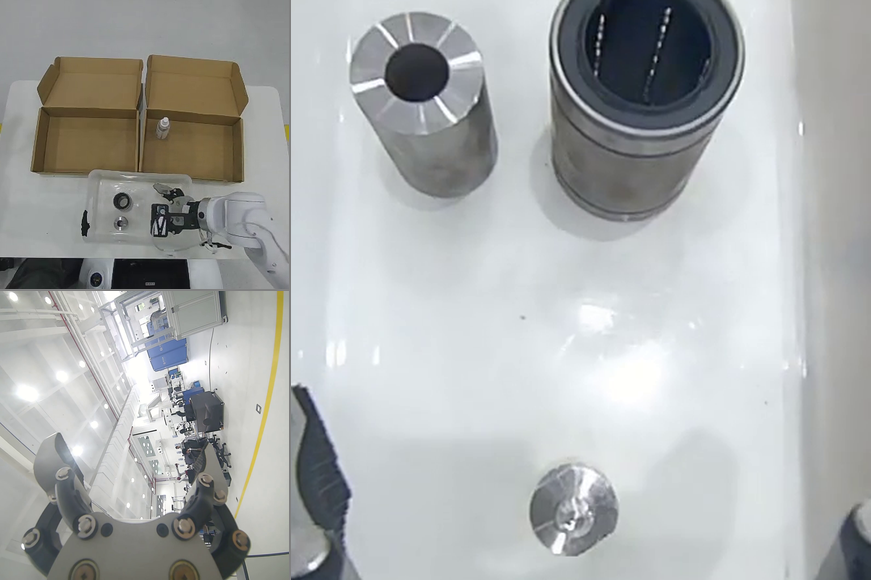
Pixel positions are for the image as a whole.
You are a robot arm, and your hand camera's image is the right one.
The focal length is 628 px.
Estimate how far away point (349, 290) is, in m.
0.219
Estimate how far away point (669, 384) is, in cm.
22.7
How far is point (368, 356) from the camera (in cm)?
21.8
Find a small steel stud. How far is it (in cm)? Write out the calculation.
Location: (574, 509)
Opposite edges: (533, 533), (610, 483)
Span in pixels = sqrt((610 - 533)**2 + (533 - 483)**2) = 92 px
Actual span ~ 2.5 cm
Depth = focal length * actual span / span in pixels = 628 * 2.5 / 92 = 17.1 cm
